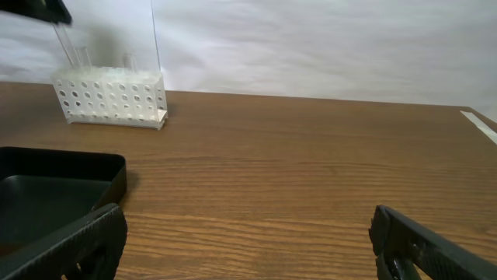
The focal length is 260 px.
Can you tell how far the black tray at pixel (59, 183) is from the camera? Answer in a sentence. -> The estimated depth of the black tray from the camera is 34.0 centimetres.
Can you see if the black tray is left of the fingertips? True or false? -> True
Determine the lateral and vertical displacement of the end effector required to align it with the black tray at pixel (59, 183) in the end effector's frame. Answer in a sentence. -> The alignment correction needed for the black tray at pixel (59, 183) in the gripper frame is 25.8 centimetres left and 13.7 centimetres down.
